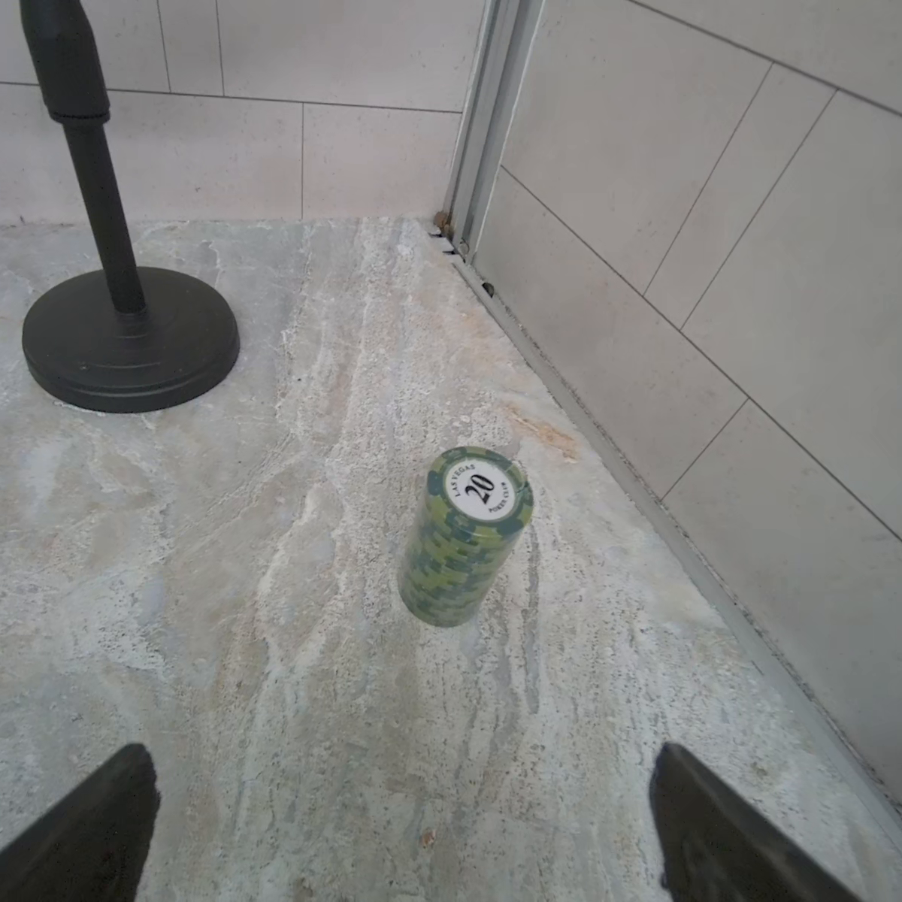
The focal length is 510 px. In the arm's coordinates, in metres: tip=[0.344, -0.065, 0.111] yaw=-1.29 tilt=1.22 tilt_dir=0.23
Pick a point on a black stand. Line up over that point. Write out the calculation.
Black stand: pixel (128, 335)
Going straight down, the gripper lands at: (355, 863)
Offset right in the picture ≈ -0.139 m
Offset up in the picture ≈ 0.213 m
Picture right, in the arm's axes = (cos(yaw), sin(yaw)) = (cos(-1.29), sin(-1.29)) = (0.277, -0.961)
Picture up, in the arm's axes = (-sin(yaw), cos(yaw)) = (0.961, 0.277)
Move = offset right × picture right + offset up × picture up = -0.139 × (0.277, -0.961) + 0.213 × (0.961, 0.277) = (0.166, 0.193) m
Goal = tip + move = (0.344, -0.065) + (0.166, 0.193) = (0.510, 0.128) m
Distance to move = √(0.166² + 0.193²) = 0.255 m
Lined up already (within 0.02 m)? 0.255 ≥ 0.02, so no
